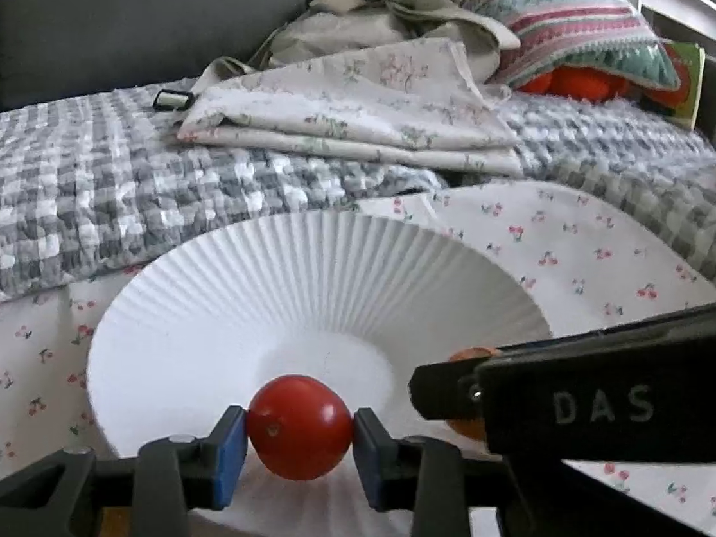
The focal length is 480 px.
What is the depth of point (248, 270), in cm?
27.3
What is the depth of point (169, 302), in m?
0.244
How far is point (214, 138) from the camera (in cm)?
36.6
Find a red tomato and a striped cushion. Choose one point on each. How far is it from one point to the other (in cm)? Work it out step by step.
Red tomato: pixel (297, 422), depth: about 13.7 cm
Striped cushion: pixel (568, 17), depth: about 46.4 cm
Offset across the image: about 53.5 cm
Depth offset = 46.4 - 13.7 = 32.7 cm
Total distance = sqrt(offset across the image^2 + depth offset^2) = sqrt(53.5^2 + 32.7^2) = 62.7 cm
